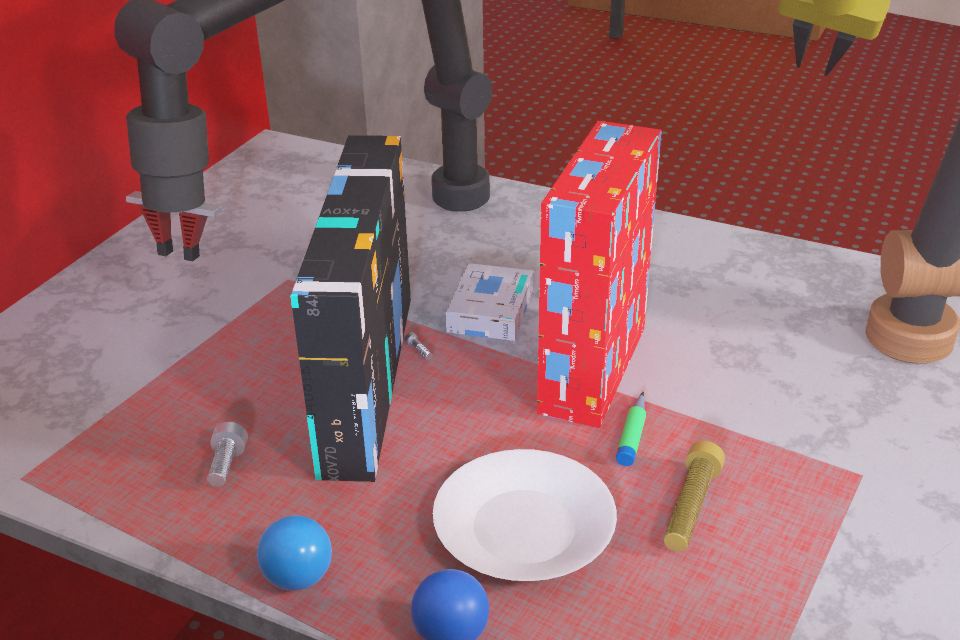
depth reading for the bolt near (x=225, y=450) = 95.3 cm
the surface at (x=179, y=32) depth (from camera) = 95.8 cm
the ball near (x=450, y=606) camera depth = 77.1 cm
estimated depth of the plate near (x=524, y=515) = 90.8 cm
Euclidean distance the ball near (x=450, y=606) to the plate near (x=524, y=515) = 15.4 cm
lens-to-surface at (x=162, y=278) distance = 122.2 cm
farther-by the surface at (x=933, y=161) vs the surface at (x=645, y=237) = 181.1 cm
